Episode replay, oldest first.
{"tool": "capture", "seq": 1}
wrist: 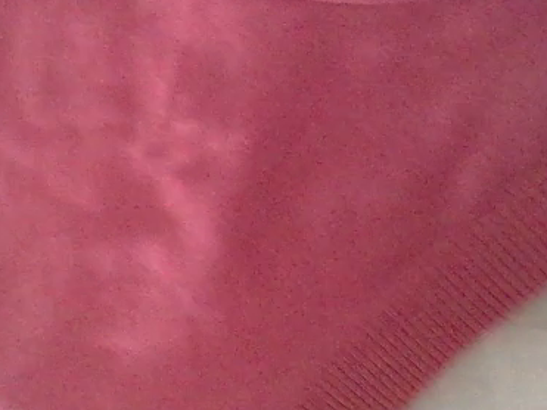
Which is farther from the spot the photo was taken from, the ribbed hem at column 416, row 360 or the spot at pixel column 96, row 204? The spot at pixel column 96, row 204.
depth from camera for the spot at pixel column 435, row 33 0.126 m.
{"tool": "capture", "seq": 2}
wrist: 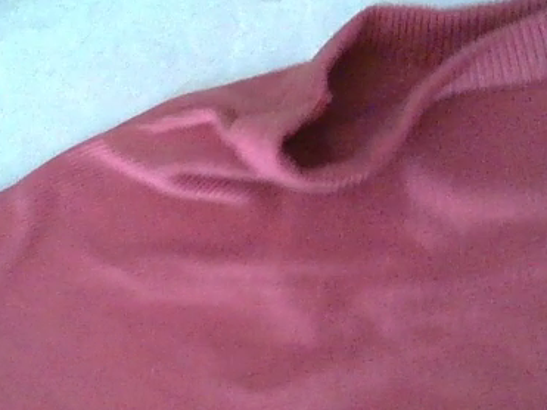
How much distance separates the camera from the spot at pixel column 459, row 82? 0.148 m.
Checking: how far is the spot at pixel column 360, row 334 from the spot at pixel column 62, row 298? 0.117 m.
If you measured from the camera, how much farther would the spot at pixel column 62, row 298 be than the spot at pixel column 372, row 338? 0.055 m.
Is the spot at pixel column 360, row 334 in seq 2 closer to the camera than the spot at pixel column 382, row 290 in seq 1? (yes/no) No.
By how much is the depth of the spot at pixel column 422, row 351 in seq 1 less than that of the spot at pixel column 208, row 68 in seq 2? 0.051 m.
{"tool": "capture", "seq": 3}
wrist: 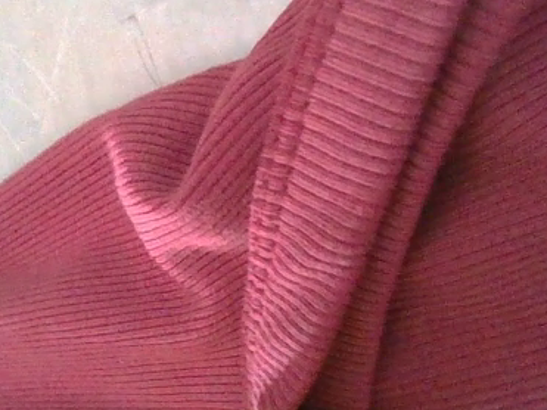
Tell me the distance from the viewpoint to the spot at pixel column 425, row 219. 0.082 m.
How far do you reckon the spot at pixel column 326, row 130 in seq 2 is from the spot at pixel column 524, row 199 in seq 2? 0.053 m.
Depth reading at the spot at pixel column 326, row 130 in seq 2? 0.159 m.
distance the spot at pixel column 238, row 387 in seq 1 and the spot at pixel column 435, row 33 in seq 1 0.100 m.
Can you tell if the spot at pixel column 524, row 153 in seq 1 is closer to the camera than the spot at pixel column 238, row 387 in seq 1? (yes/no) Yes.
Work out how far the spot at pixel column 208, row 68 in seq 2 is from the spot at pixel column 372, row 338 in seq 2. 0.095 m.
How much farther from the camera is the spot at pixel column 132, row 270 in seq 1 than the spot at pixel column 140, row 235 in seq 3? 0.063 m.
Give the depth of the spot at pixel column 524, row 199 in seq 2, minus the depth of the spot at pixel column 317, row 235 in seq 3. 0.065 m.
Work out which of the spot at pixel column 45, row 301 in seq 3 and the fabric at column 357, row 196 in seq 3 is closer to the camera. The fabric at column 357, row 196 in seq 3.
